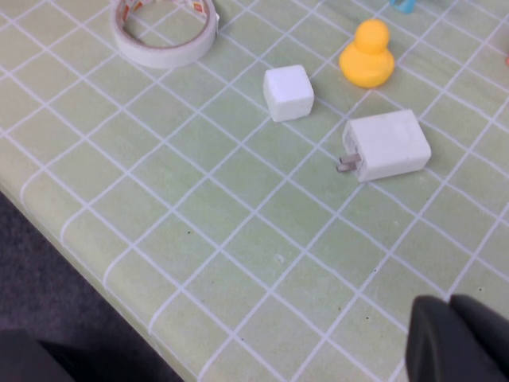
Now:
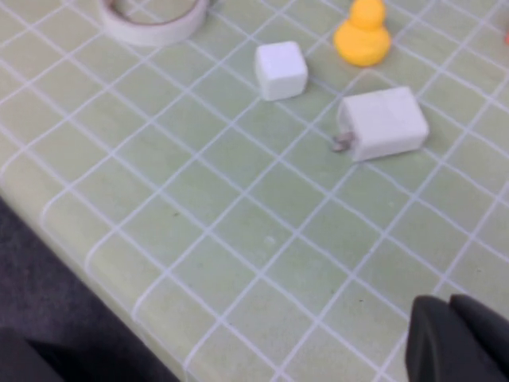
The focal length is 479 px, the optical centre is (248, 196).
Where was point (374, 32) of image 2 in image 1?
[378, 55]
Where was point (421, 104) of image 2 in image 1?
[424, 126]
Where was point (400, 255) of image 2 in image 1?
[404, 273]
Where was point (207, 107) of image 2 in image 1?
[218, 128]
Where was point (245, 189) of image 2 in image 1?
[255, 208]
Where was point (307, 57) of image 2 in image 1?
[313, 79]
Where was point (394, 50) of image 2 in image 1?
[398, 71]
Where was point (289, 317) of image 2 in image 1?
[298, 333]
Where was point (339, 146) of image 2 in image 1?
[346, 167]
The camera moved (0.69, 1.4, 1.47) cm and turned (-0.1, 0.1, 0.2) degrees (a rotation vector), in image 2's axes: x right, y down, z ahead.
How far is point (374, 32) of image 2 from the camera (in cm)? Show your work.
Match in image 1: (378, 55)
Lens distortion: small
With the camera's turn undone = (378, 55) rotated by (0.1, -0.1, -0.2) degrees = (377, 54)
Shift in y = 54 - 32 = 22 px
Pixels from centre = 54 - 196 = -142 px
Depth = (focal length * move down - pixels from centre * move ahead) / shift = (479 * 1.4 - (-142) * 1.47) / 22 = (670.6 - (-208.74)) / 22 = 879.34 / 22 = 40.0 cm
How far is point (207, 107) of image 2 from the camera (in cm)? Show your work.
Match in image 1: (218, 128)
Lens distortion: small
With the camera's turn undone = (218, 128) rotated by (0.1, -0.1, -0.2) degrees = (217, 127)
Shift in y = 127 - 107 = 20 px
Pixels from centre = 127 - 196 = -69 px
Depth = (focal length * move down - pixels from centre * move ahead) / shift = (479 * 1.4 - (-69) * 1.47) / 20 = (670.6 - (-101.43)) / 20 = 772.03 / 20 = 38.6 cm
